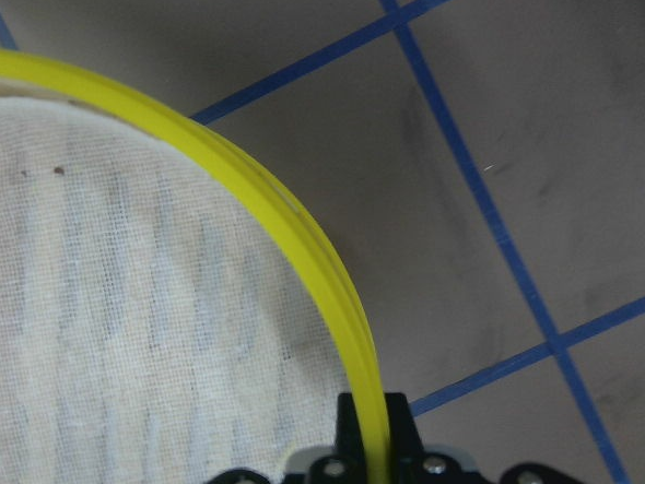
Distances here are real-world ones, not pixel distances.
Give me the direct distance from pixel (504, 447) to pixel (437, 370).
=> About 66 mm.
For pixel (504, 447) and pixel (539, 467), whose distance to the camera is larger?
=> Pixel (504, 447).
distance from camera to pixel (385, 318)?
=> About 326 mm.
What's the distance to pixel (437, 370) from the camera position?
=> About 325 mm.
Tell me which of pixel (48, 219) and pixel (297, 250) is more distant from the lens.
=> Pixel (48, 219).
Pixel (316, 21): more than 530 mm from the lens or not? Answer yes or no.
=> No.
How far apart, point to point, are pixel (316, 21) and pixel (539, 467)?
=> About 287 mm.
